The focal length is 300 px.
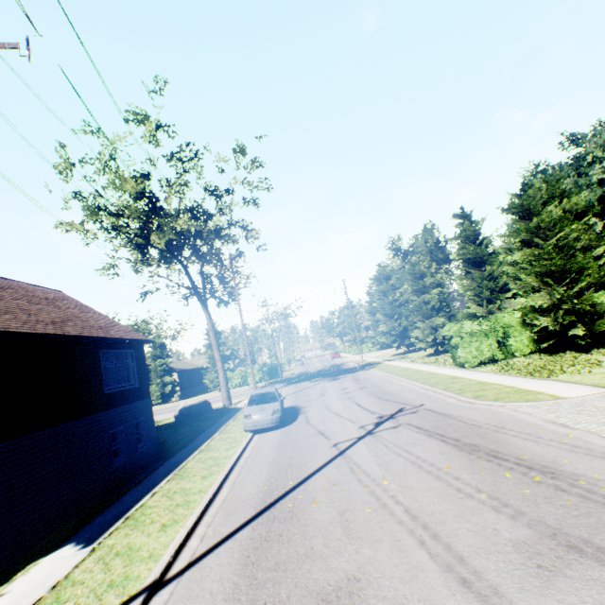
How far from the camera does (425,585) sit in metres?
3.87

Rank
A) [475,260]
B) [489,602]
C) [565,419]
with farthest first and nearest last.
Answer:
1. [475,260]
2. [565,419]
3. [489,602]

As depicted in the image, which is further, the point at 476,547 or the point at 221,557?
the point at 221,557

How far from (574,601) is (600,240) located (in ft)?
90.9

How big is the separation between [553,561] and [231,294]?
29520 mm

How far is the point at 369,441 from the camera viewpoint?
9.54 m

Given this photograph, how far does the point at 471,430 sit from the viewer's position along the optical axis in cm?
859

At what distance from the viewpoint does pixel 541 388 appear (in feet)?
35.3

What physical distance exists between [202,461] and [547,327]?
18507mm

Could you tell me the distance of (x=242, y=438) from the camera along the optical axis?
13312mm

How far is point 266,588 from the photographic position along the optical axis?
174 inches

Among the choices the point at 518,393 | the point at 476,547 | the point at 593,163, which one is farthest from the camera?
the point at 593,163

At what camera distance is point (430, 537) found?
4.71 meters

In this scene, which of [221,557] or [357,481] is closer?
[221,557]

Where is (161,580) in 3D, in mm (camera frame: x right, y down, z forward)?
(-2400, 4727, 5137)

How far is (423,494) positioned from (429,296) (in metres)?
25.3

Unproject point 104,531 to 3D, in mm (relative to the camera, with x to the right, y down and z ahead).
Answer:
(-4723, 5467, 7215)

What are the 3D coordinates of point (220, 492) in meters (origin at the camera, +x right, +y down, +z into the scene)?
(-2.24, 5.20, 8.30)

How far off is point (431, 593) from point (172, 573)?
4.31 m

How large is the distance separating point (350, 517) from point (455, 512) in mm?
1854

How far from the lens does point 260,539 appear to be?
224 inches

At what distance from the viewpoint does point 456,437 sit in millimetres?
8367

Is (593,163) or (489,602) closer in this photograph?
(489,602)
